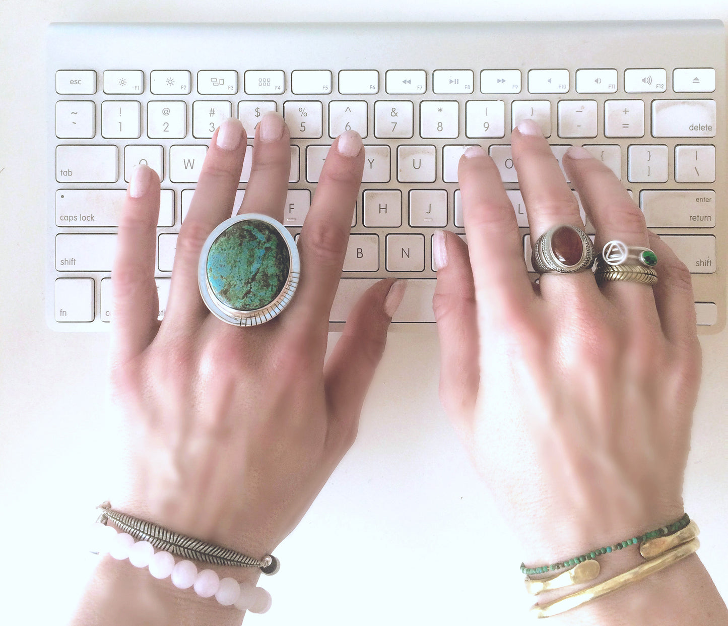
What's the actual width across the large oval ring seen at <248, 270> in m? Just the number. 0.039
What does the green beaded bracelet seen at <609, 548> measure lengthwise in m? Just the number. 0.064
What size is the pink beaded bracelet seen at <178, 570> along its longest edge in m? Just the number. 0.071
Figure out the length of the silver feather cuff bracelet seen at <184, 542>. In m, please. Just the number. 0.069
